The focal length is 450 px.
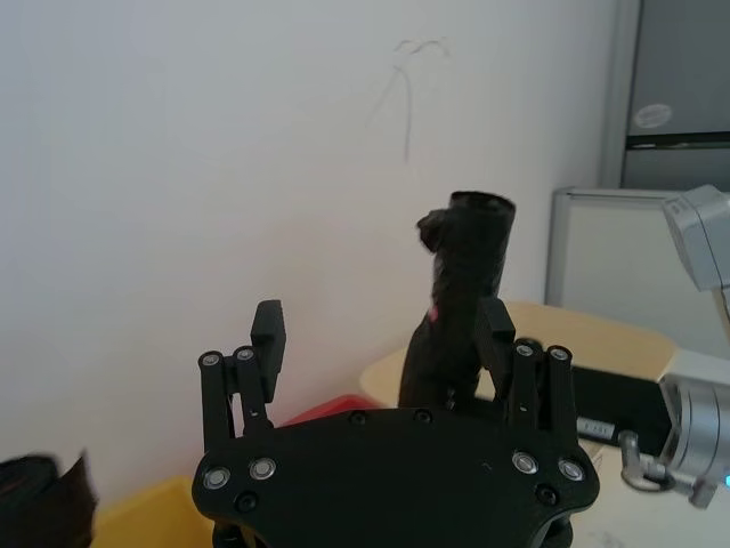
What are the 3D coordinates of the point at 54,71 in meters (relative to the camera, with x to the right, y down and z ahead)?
(-0.204, -0.134, 0.293)

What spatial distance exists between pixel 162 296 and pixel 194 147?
0.410 feet

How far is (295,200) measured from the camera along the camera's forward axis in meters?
0.449

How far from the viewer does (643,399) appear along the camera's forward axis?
0.250 metres

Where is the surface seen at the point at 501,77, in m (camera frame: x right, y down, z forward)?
(0.194, -0.280, 0.631)

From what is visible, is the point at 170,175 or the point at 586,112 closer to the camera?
the point at 170,175

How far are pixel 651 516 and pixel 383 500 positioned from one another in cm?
42.5

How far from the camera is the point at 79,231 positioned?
1.047 feet

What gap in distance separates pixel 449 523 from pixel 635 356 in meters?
0.554

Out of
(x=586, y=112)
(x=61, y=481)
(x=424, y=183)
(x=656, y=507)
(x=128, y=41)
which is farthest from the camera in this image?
(x=586, y=112)

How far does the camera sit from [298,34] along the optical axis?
1.351ft

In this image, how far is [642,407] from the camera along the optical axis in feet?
0.810

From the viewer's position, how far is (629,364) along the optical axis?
55.5 cm

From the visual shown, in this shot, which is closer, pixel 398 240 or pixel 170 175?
pixel 170 175

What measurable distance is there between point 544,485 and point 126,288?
337mm

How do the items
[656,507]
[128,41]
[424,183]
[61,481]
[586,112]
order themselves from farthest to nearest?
[586,112]
[424,183]
[656,507]
[128,41]
[61,481]

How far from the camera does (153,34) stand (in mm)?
330

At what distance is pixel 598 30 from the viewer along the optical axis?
843 mm

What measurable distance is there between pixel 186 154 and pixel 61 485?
245 millimetres

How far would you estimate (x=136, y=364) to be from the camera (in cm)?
36.3

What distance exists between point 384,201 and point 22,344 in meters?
0.369

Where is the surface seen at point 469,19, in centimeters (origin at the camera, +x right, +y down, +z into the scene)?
(13.4, -32.5, 56.8)
